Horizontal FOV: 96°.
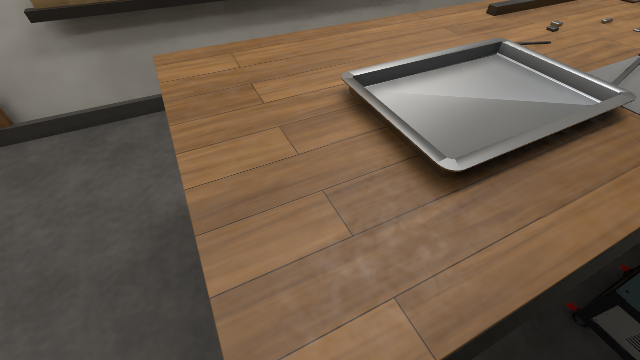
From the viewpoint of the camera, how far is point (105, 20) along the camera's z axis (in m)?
1.865

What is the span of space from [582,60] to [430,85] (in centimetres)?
63.2

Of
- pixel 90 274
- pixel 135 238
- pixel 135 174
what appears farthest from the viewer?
pixel 135 174

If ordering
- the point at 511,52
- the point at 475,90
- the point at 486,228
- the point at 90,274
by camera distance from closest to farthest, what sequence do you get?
the point at 486,228, the point at 475,90, the point at 511,52, the point at 90,274

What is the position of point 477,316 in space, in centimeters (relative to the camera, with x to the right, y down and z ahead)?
(22.9, 19.8, 42.1)

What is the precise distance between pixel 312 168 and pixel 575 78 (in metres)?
0.844

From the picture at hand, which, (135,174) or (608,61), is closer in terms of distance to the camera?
(608,61)

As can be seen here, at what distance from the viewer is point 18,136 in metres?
1.966

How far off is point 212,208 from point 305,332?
0.283 meters

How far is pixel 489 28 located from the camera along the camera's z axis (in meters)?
1.232

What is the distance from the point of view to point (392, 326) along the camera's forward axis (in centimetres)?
41.0

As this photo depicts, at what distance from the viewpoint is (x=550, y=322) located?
4.048ft

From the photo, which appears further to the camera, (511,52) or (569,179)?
(511,52)

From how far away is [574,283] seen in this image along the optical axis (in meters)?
1.083

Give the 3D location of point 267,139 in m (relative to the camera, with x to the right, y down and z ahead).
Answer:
(-0.126, -0.097, 0.695)

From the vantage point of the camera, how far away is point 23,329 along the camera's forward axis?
1187 mm

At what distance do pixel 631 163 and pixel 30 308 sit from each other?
211.6 centimetres

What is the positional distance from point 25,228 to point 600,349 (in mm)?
2730

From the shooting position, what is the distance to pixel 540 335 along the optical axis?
1198mm

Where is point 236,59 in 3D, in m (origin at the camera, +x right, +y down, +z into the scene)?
(-0.286, -0.413, 0.993)

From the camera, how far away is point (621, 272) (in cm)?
139.6

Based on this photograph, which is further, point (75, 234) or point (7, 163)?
point (7, 163)

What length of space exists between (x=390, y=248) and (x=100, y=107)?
7.963 ft
